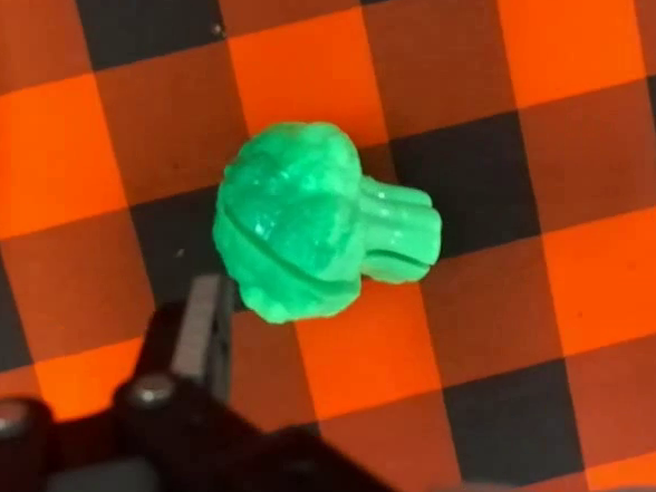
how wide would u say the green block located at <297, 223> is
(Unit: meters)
0.050

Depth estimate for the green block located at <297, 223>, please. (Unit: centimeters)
20.7

